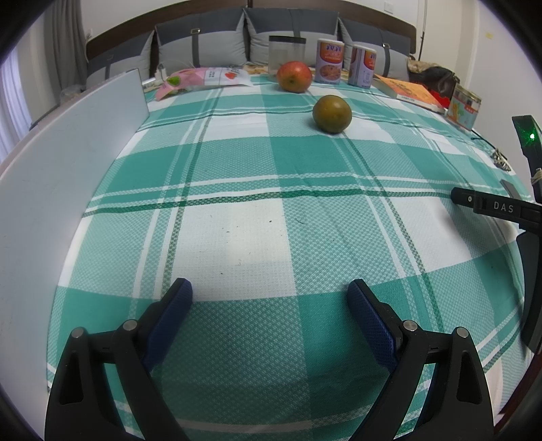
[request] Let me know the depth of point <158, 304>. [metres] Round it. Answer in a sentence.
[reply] The range from the camera to point <158, 304> is 0.08 metres.
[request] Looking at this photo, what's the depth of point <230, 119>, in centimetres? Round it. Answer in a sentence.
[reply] From the viewpoint of this photo, point <230, 119> is 25 centimetres away.
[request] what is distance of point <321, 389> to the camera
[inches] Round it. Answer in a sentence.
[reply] Along the camera's viewing axis, point <321, 389> is 3 inches out.
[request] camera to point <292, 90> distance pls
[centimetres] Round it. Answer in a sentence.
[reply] Looking through the camera, point <292, 90> is about 33 centimetres away.
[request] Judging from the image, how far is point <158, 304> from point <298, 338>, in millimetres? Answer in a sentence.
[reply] The Euclidean distance from point <158, 304> to point <298, 338> measures 71 millimetres.
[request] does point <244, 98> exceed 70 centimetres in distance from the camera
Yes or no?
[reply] no
